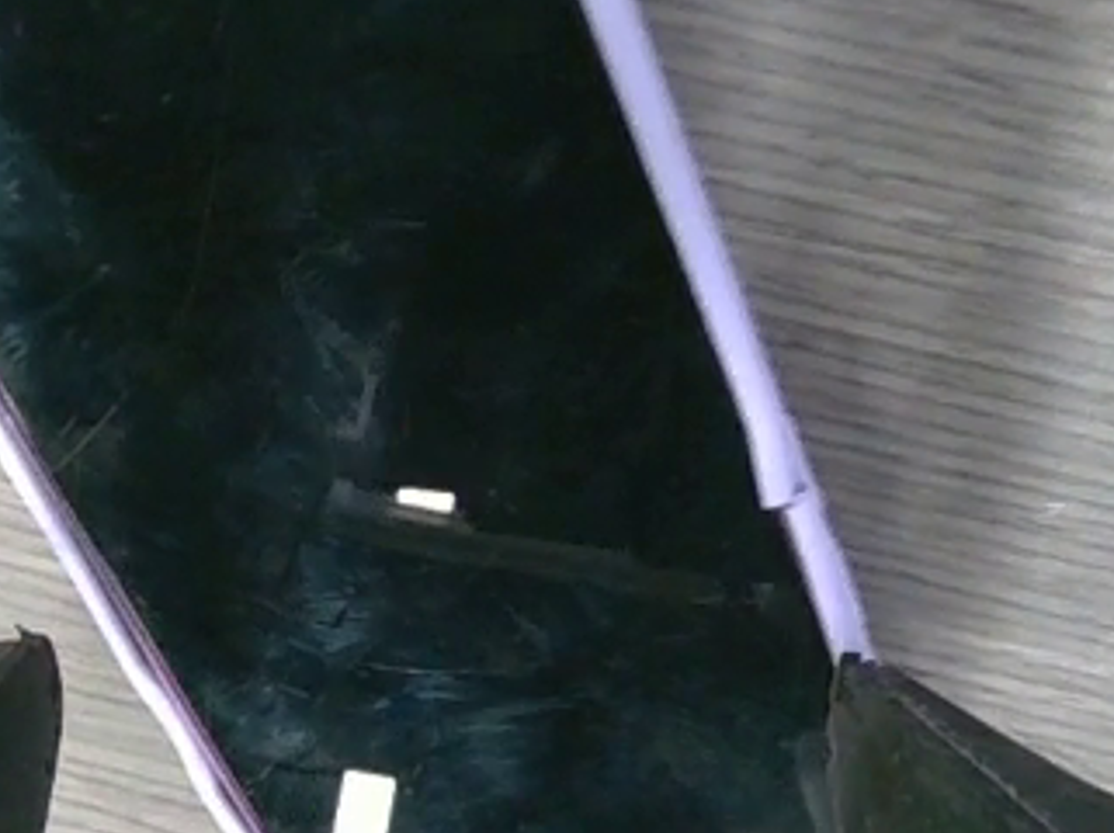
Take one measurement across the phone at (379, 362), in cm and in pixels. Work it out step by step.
Physical size ≈ 7.5 cm
Edge pixels: (22, 495), (719, 237)
Apparent size = √((719 − 22)² + (495 − 237)²) = 743 px
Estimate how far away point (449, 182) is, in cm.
13.4
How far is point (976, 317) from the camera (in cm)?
14.5
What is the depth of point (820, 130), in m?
0.14
